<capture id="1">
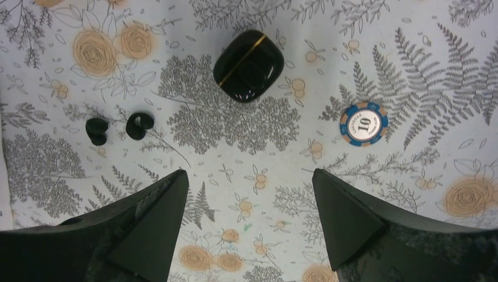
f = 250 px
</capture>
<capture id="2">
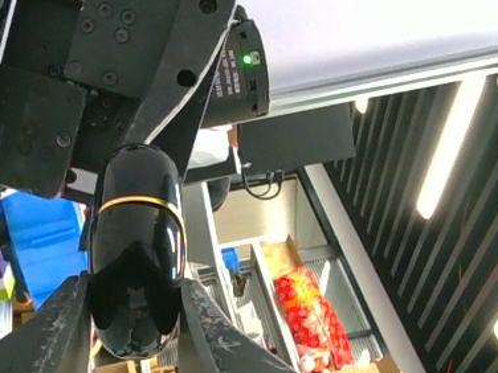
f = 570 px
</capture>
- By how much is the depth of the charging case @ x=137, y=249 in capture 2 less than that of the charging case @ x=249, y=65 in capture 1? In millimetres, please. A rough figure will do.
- 70 millimetres
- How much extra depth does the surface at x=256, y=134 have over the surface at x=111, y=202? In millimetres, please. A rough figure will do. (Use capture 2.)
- 936 millimetres
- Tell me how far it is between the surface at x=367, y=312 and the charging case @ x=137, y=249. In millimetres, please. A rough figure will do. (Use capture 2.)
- 4698 millimetres
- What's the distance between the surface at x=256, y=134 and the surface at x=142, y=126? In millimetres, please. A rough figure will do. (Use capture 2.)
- 876 millimetres
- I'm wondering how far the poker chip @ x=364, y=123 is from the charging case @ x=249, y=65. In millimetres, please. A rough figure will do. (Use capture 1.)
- 111 millimetres
